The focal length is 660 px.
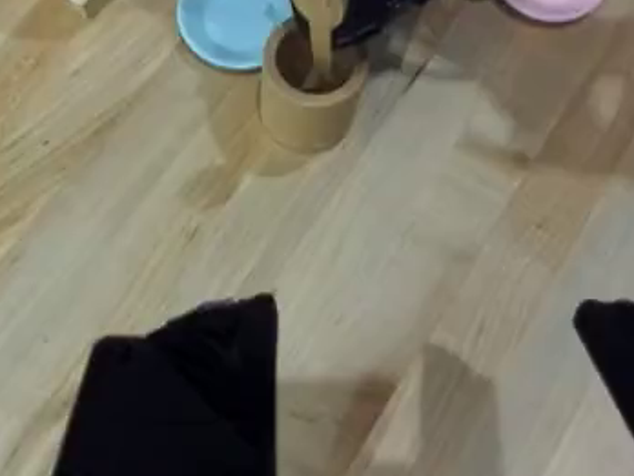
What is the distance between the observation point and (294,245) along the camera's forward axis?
38.8cm

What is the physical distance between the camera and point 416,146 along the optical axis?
1.364ft

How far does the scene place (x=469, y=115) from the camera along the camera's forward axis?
42.6 cm

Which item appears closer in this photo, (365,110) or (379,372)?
(379,372)

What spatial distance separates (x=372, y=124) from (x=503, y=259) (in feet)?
0.37

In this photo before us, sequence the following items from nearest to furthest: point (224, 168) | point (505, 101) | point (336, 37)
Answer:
1. point (336, 37)
2. point (224, 168)
3. point (505, 101)

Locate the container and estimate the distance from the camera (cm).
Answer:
(306, 95), 35.6 cm

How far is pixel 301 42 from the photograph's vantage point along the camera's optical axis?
1.245 feet

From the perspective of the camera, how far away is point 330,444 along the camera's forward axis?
35.5 centimetres

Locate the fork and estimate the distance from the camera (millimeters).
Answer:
(316, 17), 314 millimeters

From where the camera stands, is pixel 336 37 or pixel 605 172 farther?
pixel 605 172

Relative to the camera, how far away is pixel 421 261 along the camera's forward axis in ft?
1.29

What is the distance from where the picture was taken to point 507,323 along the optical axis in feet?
1.27

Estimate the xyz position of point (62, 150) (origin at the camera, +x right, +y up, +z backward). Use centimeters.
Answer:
(-15.2, 5.2, -39.2)

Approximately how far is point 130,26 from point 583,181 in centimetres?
29.9

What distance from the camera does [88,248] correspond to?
37.5cm

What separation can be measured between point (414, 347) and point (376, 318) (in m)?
0.03

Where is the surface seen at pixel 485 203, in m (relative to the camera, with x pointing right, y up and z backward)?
(0.101, 0.020, -0.408)

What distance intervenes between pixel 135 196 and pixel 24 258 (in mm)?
72
